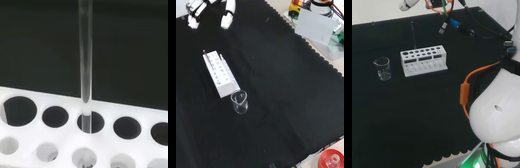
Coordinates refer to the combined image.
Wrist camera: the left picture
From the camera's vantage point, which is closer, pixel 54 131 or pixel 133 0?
pixel 54 131

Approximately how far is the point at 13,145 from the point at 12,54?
0.590 ft

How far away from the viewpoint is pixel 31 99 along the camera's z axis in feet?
1.24

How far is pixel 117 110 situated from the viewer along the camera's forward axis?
1.224ft

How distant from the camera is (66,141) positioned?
0.35m

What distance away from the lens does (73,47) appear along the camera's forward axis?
52.8 centimetres

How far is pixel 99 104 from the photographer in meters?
0.38

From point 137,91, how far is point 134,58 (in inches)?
1.72

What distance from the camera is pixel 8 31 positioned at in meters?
0.54

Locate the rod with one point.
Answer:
(85, 26)

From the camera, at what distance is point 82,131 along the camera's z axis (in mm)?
360

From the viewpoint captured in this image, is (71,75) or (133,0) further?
(133,0)

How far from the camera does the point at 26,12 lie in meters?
0.56

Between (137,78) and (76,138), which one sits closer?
(76,138)

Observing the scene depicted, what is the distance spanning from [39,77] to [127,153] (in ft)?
0.59

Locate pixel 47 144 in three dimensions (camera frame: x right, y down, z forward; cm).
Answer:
(-2.8, 4.6, 35.5)

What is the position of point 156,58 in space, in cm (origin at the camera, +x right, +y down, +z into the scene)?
(8.0, -2.8, 52.2)

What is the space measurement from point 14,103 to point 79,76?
0.12m
